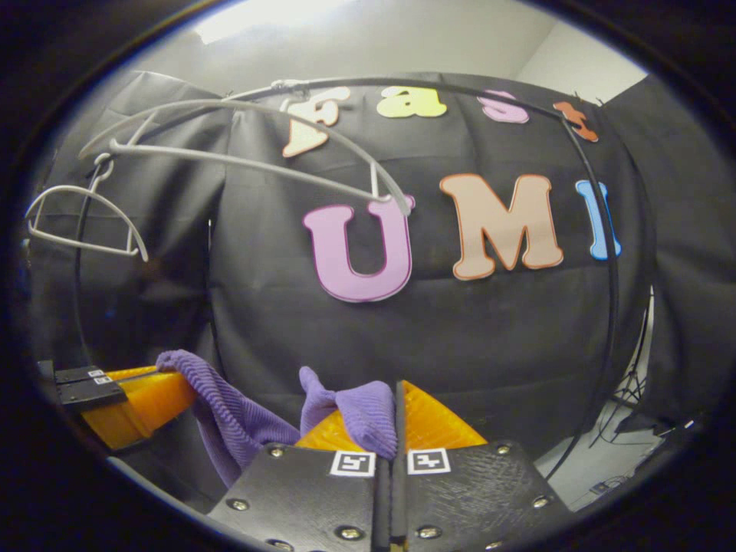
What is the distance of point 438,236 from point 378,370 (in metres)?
0.414

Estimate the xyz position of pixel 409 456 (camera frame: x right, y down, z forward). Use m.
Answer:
(0.012, 0.070, 0.061)

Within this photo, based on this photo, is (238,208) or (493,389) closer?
(493,389)

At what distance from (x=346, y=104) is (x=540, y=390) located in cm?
122.6

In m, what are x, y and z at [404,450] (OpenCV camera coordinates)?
(0.012, 0.074, 0.069)

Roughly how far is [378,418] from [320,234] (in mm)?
602

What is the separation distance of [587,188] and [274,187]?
0.999m

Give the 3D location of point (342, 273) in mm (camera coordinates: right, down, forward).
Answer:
(-66, -8, 623)

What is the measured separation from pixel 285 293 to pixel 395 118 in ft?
2.268

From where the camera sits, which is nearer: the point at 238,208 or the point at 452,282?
the point at 452,282

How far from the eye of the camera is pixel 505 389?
0.517 metres

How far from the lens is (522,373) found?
512 millimetres

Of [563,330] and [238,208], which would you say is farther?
[238,208]

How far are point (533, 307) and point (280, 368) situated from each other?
69.7cm

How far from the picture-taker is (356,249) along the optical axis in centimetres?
63.0

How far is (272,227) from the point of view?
0.665 metres

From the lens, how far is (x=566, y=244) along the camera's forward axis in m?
0.512

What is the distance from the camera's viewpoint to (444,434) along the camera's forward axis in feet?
0.254

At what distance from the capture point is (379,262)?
0.618 m

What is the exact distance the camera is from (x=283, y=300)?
0.623 m

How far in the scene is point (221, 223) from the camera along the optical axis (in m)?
0.642
